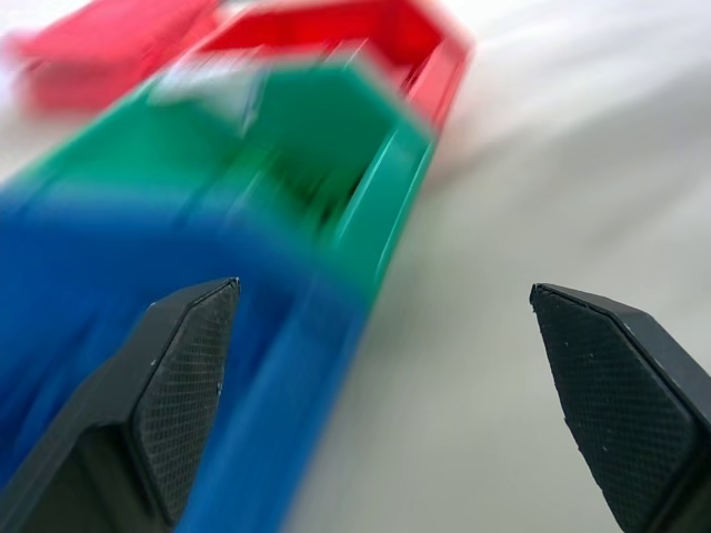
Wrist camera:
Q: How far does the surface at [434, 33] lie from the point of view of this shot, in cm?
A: Around 30.1 centimetres.
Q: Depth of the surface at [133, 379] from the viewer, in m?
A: Around 0.060 metres.
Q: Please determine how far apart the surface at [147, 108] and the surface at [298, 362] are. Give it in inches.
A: Around 7.8 inches.
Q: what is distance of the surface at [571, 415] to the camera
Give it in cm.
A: Around 8.5 centimetres.
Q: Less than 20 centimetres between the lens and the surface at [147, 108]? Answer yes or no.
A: No.
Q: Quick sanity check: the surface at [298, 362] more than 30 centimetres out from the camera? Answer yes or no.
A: No.
